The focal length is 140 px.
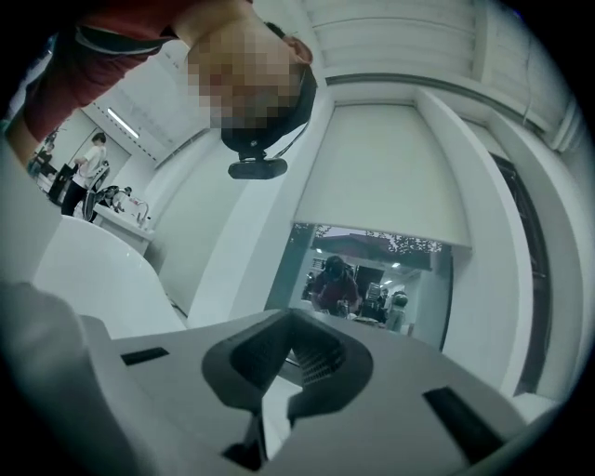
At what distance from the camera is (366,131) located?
746 millimetres

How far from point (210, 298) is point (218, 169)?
128.9cm

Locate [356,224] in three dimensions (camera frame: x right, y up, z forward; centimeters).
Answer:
(24.2, 6.1, 52.1)

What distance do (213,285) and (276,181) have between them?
18.57 inches

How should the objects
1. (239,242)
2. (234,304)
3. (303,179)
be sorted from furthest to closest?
(303,179) > (239,242) > (234,304)

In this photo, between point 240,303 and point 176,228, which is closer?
point 240,303

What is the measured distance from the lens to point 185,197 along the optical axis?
1.25 meters

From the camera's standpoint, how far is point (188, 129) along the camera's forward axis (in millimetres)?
1905

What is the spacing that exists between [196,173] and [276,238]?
1682 millimetres

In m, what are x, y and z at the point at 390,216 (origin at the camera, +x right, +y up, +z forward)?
(0.374, 0.094, 0.486)

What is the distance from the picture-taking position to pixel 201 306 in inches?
17.07

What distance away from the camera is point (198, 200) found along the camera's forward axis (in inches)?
42.86

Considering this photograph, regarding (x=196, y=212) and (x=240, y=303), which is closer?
(x=240, y=303)

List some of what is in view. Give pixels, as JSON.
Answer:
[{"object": "strip light", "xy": [121, 121]}]

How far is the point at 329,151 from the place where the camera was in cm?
76.4

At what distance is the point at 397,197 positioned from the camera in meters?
0.50

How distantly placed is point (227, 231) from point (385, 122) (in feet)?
4.16

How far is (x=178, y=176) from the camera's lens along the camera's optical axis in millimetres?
1439
